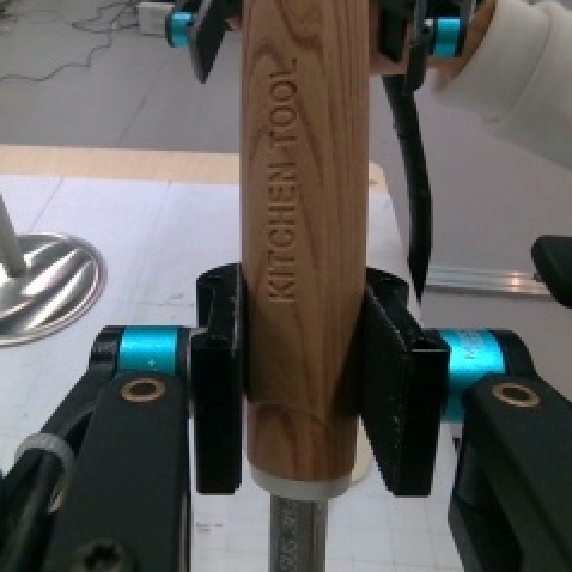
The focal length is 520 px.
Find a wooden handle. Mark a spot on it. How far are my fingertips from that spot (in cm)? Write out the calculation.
Where the fingertips would meet: at (291, 319), depth ≈ 11.4 cm
Wooden handle: at (305, 123), depth ≈ 8.9 cm
Forward = object depth - fingertip depth = 8.9 - 11.4 = -2.5 cm
Right of the fingertips ≈ 0.0 cm
Down from the fingertips ≈ -3.5 cm
Straight-line distance = √(forward² + right² + down²) = √((-2.5)² + 0.0² + (-3.5)²) = 4.3 cm
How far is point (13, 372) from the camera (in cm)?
39.0
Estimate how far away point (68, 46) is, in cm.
261.2
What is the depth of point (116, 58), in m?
2.495
